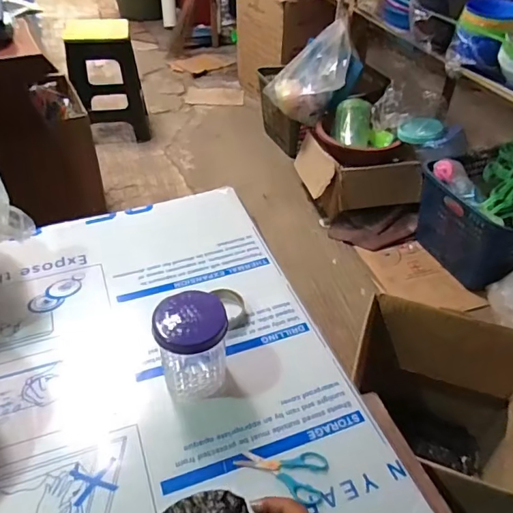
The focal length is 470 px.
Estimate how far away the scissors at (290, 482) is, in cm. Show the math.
Opposite edges: (242, 453), (322, 500)
Actual span across the view ≈ 12.6 cm
Apparent span = √((322 − 242)² + (500 − 453)²) = 93 px
Depth = focal length × actual span ÷ apparent span = 470 × 12.6 ÷ 93 = 63.7 cm
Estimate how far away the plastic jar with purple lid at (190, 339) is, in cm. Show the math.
Opposite edges: (190, 290), (190, 399)
Actual span across the view ≈ 16.4 cm
Apparent span = 399 − 290 = 109 px
Depth = focal length × actual span ÷ apparent span = 470 × 16.4 ÷ 109 = 70.7 cm
